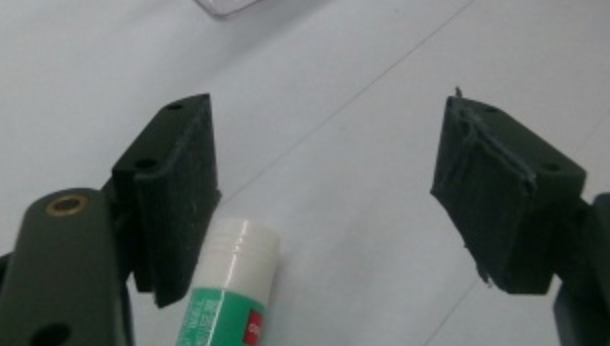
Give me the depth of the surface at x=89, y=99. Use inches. ~8.2 in.
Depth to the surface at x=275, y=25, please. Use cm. ~23.7 cm.
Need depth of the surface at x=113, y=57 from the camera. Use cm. ~22.2 cm.
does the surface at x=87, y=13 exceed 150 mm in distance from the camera Yes.
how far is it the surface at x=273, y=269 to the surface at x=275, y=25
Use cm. ~14.4 cm.
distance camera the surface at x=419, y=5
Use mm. ~248 mm.
